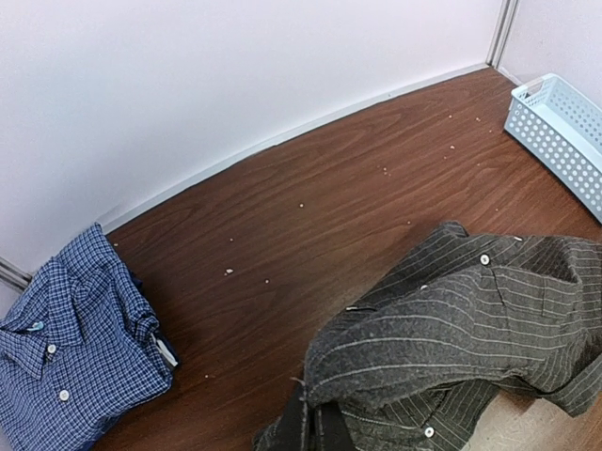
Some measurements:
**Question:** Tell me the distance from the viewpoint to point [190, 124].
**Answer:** 442 mm

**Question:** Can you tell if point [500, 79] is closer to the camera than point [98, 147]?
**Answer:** no

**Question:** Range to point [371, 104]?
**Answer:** 561 mm

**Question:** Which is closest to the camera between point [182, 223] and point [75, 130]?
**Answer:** point [75, 130]

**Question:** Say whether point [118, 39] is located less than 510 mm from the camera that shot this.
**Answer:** yes

